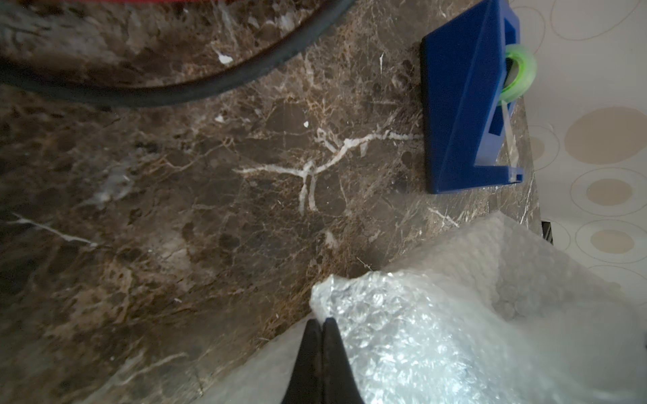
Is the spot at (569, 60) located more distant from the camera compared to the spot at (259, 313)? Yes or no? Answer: yes
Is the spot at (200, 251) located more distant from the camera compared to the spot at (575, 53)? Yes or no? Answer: no
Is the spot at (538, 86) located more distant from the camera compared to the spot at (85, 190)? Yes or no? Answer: yes
